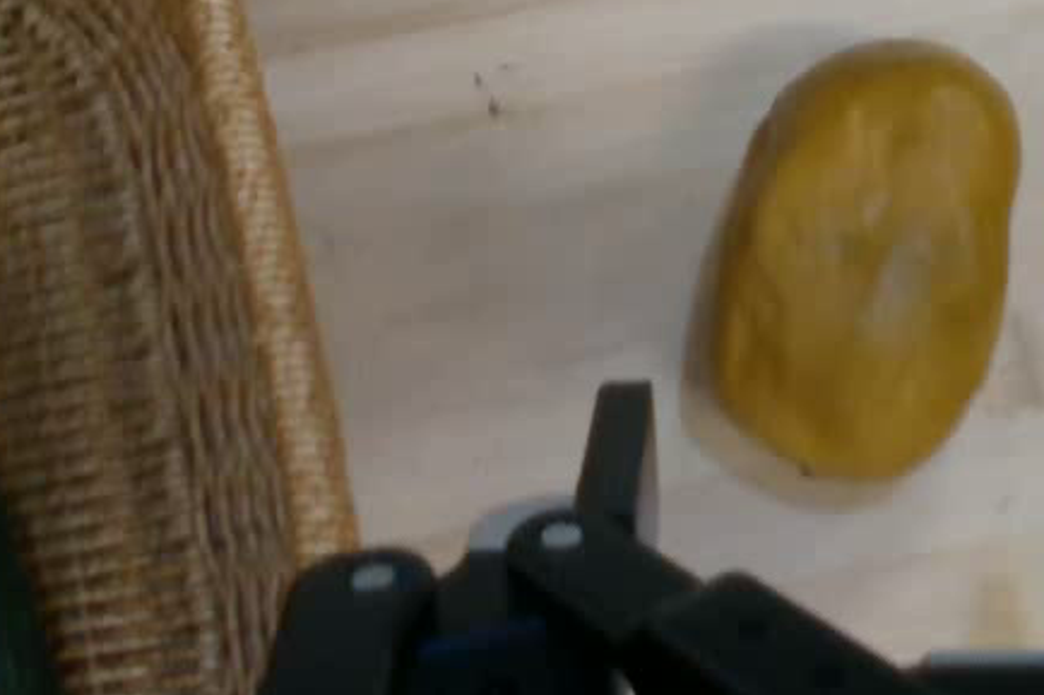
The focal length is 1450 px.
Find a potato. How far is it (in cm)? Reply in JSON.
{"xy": [864, 256], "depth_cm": 28.5}
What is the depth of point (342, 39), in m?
0.360
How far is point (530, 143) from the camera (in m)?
0.348
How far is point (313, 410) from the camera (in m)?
0.250
